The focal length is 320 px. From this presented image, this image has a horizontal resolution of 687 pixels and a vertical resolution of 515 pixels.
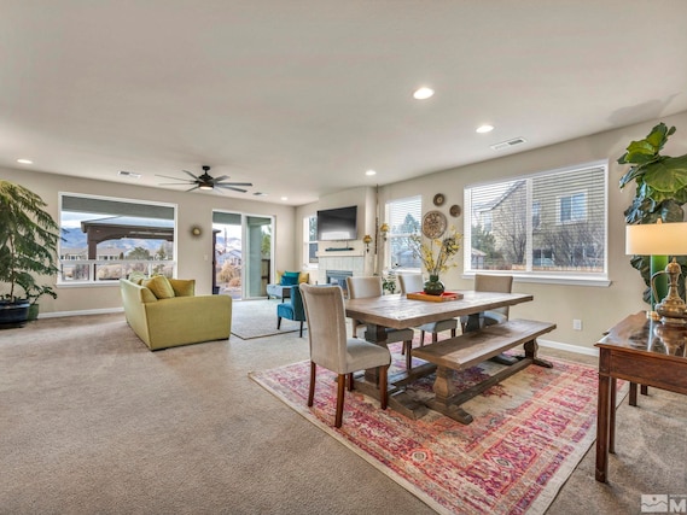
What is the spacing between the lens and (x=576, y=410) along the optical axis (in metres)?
2.42

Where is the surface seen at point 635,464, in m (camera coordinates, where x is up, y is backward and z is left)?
(-1.12, -1.81, -1.57)

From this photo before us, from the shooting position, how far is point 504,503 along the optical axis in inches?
59.2

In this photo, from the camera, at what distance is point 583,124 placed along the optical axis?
352cm

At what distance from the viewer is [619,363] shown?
5.19 feet

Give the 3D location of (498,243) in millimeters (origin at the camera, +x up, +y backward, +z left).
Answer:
(207, -4711, -2202)

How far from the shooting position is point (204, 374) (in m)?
2.95

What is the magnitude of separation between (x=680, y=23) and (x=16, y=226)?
741 centimetres

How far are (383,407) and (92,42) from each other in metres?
3.22

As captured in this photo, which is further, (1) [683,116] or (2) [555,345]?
(2) [555,345]

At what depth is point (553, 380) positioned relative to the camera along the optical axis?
300 cm

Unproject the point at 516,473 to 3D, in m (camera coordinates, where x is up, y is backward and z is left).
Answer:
(-1.13, -1.72, -0.90)

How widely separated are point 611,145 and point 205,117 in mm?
4416

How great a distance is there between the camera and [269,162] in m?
4.85

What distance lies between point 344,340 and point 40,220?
583 cm

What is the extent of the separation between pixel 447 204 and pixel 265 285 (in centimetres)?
526

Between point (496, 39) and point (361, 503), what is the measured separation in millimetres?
2774

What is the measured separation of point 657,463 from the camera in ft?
5.98

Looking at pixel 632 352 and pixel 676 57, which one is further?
pixel 676 57

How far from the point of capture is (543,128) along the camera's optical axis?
360 centimetres

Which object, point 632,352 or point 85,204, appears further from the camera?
point 85,204

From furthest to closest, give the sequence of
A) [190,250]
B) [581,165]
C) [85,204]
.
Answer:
[190,250] → [85,204] → [581,165]

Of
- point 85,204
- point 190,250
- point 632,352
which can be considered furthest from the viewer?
point 190,250
